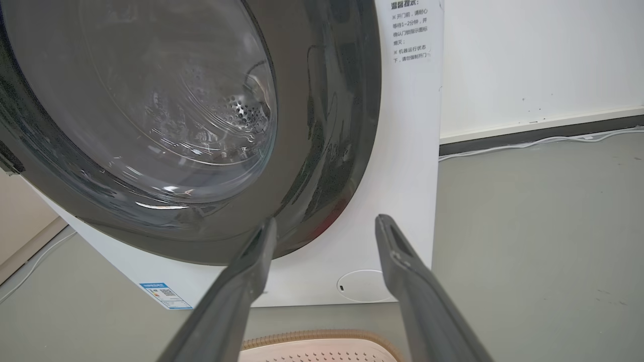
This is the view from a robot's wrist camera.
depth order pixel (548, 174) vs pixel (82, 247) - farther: pixel (82, 247)
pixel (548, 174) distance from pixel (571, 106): 290 millimeters
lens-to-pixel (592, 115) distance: 718 millimeters
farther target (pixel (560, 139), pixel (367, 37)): pixel (560, 139)
